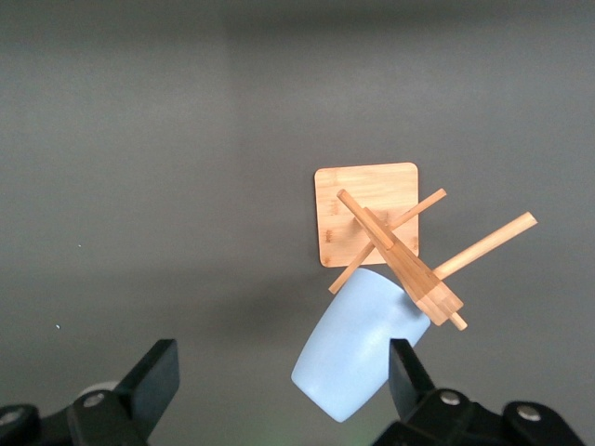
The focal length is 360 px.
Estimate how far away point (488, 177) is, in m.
0.575
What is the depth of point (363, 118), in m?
0.557
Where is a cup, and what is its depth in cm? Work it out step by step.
Location: (341, 366)
Endpoints: (312, 399), (400, 288)
Apparent size = sqrt((400 - 312)**2 + (399 - 288)**2) = 142 px
Actual size ~ 10.7 cm
Distance = focal length * actual size / apparent size = 360 * 10.7 / 142 = 27.1 cm
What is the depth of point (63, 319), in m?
0.627
